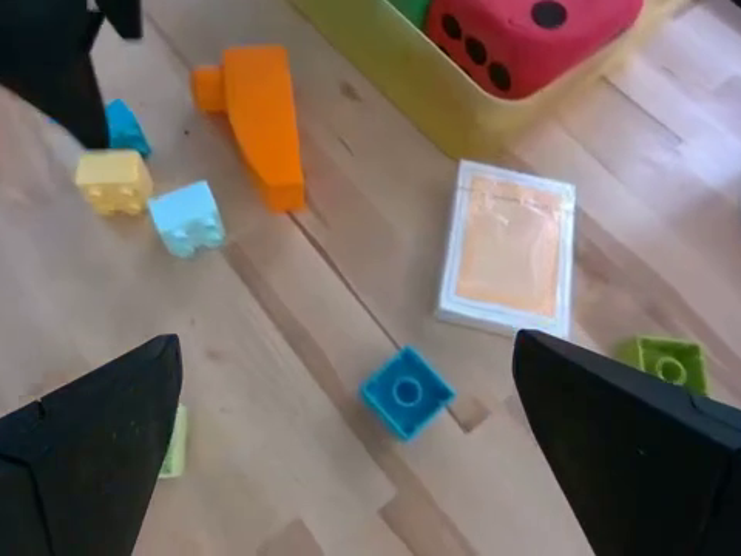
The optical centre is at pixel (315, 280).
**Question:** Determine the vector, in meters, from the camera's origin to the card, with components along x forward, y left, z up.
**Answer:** (0.263, -0.104, 0.015)

